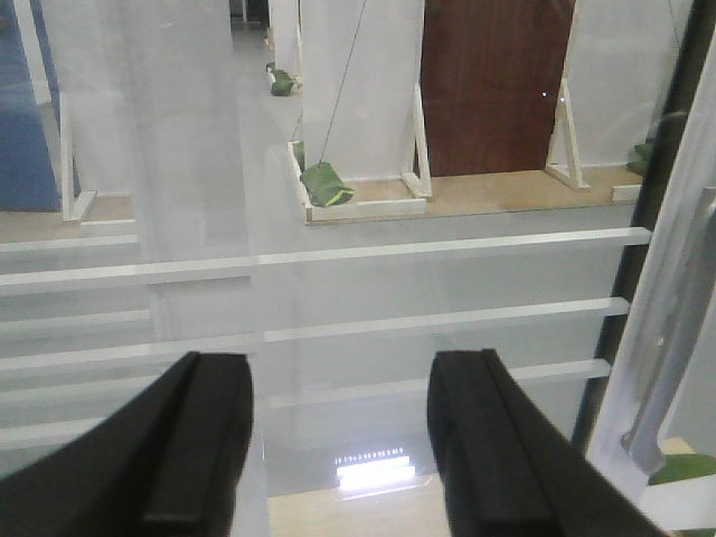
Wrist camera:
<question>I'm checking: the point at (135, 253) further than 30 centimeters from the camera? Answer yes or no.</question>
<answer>Yes</answer>
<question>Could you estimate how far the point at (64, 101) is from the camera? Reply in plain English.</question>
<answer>37.9 centimeters.</answer>
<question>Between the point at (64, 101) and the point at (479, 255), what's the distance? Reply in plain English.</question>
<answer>Just about 32.5 centimeters.</answer>
